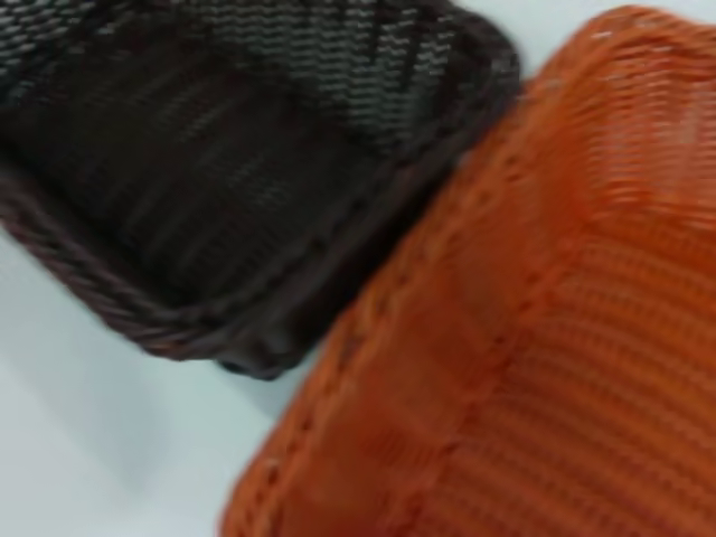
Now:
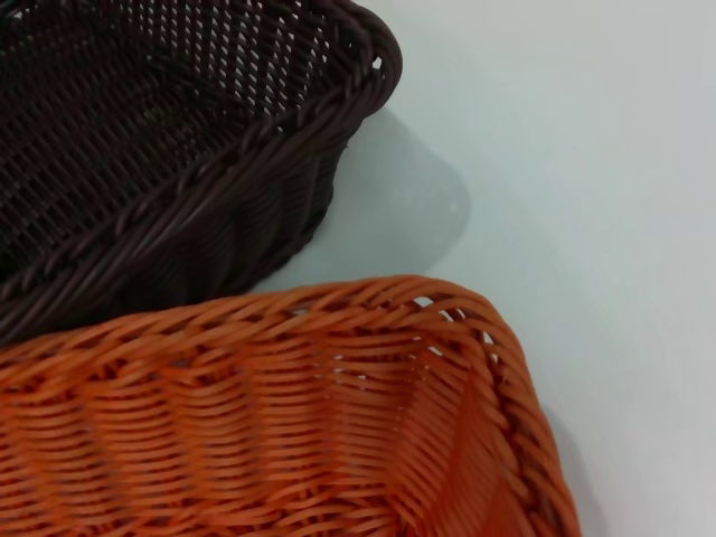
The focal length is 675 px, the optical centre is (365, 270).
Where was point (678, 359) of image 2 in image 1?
out of view
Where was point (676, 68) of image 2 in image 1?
out of view
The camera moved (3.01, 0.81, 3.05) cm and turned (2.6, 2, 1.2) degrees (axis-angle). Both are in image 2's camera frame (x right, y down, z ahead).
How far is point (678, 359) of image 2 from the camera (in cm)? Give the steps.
In image 1: out of view, so can't triangulate
Depth ≈ 26.6 cm
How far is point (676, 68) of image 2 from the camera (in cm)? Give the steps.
In image 1: out of view, so can't triangulate
Depth ≈ 34.6 cm
